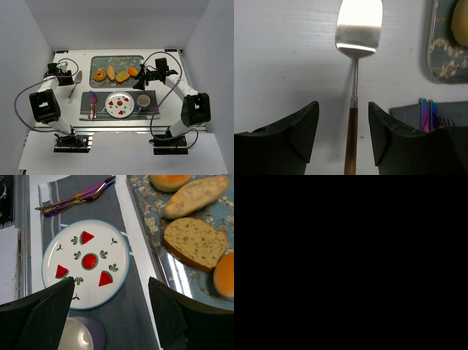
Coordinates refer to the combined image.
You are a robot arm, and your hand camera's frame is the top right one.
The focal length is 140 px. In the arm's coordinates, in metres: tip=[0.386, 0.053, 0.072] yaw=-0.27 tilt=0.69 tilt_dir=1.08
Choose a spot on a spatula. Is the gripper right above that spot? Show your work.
Spatula: pixel (356, 36)
Where the gripper would land: (337, 92)
Gap right in the image ~ 0.027 m
Gap up in the image ~ 0.076 m
Image right, in the arm's axes = (cos(yaw), sin(yaw)) = (cos(-0.27), sin(-0.27)) = (0.964, -0.267)
Image up, in the arm's axes = (-sin(yaw), cos(yaw)) = (0.267, 0.964)
Move = gap right * image right + gap up * image up = 0.027 * (0.964, -0.267) + 0.076 * (0.267, 0.964) = (0.046, 0.066) m
Goal = tip + move = (0.386, 0.053) + (0.046, 0.066) = (0.432, 0.119) m
Distance to move = sqrt(0.046**2 + 0.066**2) = 0.080 m
Lined up (within 0.02 m)? 0.080 >= 0.02, so no
